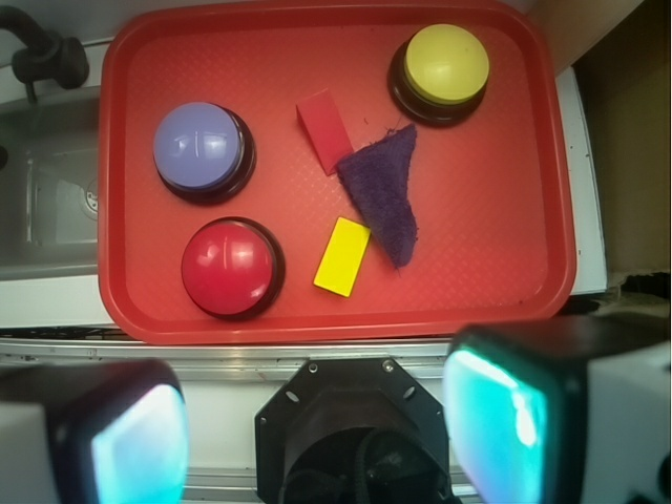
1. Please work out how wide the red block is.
0.031 m
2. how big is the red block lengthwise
0.057 m
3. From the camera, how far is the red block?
0.288 m
